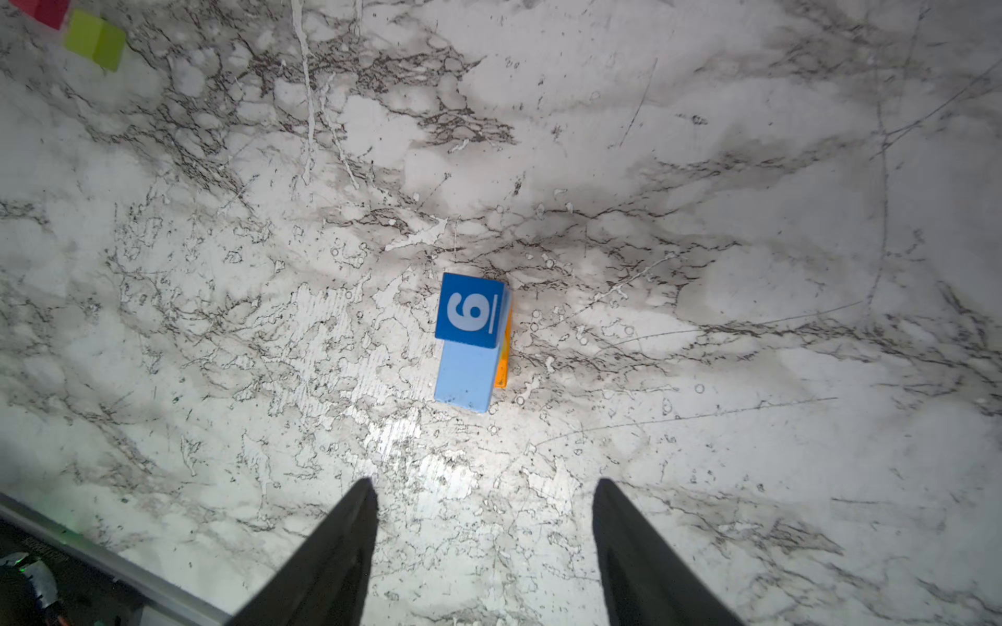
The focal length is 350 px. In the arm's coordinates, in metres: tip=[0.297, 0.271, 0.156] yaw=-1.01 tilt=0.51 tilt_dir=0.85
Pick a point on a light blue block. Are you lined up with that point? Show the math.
Light blue block: at (467, 370)
Going straight down, the gripper lands at: (517, 384)
Gap right in the image: about -0.021 m
Gap up in the image: about 0.019 m
Image right, in the arm's axes = (cos(yaw), sin(yaw)) = (cos(-1.01), sin(-1.01)) = (0.532, -0.847)
Image up, in the arm's axes = (-sin(yaw), cos(yaw)) = (0.847, 0.532)
Move = gap right * image right + gap up * image up = -0.021 * (0.532, -0.847) + 0.019 * (0.847, 0.532) = (0.005, 0.028) m
Target = tip + move = (0.297, 0.271) + (0.005, 0.028) = (0.302, 0.299) m
Length of the move = sqrt(0.005^2 + 0.028^2) = 0.028 m
Lined up (within 0.02 m)? 0.028 >= 0.02, so no
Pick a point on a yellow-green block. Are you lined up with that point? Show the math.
Yellow-green block: at (85, 24)
Going straight down, the gripper lands at: (517, 384)
Gap right in the image: about -0.325 m
Gap up in the image: about 0.251 m
Image right, in the arm's axes = (cos(yaw), sin(yaw)) = (cos(-1.01), sin(-1.01)) = (0.532, -0.847)
Image up, in the arm's axes = (-sin(yaw), cos(yaw)) = (0.847, 0.532)
Move = gap right * image right + gap up * image up = -0.325 * (0.532, -0.847) + 0.251 * (0.847, 0.532) = (0.040, 0.409) m
Target = tip + move = (0.297, 0.271) + (0.040, 0.409) = (0.337, 0.680) m
Length of the move = sqrt(0.040^2 + 0.409^2) = 0.411 m
Lined up (within 0.02 m)? 0.411 >= 0.02, so no
